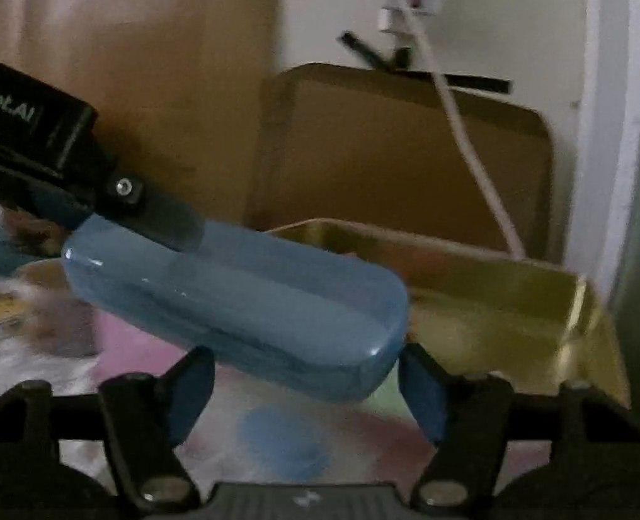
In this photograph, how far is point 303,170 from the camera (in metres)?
0.533

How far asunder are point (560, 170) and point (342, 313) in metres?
0.489

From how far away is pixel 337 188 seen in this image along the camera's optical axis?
52.8cm

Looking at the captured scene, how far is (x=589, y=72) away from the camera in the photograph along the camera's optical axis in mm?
465

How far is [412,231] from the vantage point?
1.706 feet

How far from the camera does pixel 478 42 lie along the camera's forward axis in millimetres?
492

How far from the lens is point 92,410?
84 millimetres

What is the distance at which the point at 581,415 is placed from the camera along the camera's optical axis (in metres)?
0.080

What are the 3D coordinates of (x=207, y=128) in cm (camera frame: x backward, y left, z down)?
(-54.6, 13.7, -16.0)

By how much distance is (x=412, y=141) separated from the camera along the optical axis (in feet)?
1.643

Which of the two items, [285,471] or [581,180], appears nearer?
[285,471]

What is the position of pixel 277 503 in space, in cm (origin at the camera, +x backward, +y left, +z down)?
(-6.2, 0.6, 3.6)

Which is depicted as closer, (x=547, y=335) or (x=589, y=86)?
(x=547, y=335)

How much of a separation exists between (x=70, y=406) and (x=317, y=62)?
510mm

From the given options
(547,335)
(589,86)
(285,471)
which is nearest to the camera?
(285,471)

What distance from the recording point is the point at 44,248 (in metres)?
0.497

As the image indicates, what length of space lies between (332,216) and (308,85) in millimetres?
153

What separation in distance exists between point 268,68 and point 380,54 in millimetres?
132

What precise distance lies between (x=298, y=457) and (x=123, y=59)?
0.537 metres

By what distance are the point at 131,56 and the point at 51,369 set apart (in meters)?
0.424

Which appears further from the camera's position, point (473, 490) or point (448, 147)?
point (448, 147)

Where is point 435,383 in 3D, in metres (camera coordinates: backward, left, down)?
(-0.106, -0.027, 0.029)

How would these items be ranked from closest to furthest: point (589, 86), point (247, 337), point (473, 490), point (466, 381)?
point (473, 490) < point (466, 381) < point (247, 337) < point (589, 86)
